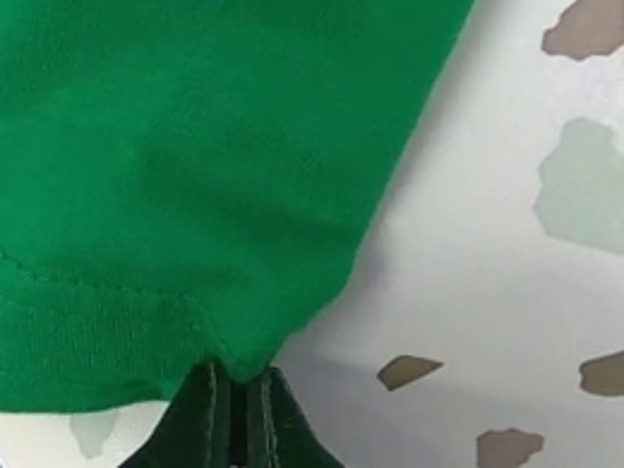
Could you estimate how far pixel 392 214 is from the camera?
0.451 ft

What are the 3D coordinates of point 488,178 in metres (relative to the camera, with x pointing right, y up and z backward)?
(0.024, 0.007, -0.133)

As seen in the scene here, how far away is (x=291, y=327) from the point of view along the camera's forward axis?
0.14m

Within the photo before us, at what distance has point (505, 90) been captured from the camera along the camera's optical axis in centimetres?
12.7

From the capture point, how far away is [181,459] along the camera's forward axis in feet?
0.33

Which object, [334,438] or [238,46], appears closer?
[238,46]

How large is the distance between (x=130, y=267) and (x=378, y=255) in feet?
0.12

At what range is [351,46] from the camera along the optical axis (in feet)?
0.42

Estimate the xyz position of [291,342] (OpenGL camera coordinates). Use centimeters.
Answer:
(-0.3, -1.7, -14.9)

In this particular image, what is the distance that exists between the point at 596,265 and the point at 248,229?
0.162ft

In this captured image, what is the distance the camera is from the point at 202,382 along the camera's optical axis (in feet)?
0.43

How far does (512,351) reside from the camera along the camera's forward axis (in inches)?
5.60

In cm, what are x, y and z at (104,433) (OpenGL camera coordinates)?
(-3.7, -3.5, -16.4)

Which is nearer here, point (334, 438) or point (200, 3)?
point (200, 3)

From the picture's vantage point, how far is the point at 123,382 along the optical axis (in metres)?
0.15

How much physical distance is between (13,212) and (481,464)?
8.4 cm

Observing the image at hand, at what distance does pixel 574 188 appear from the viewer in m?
0.13

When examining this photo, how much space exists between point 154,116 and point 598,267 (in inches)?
2.59

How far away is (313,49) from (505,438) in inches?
2.65
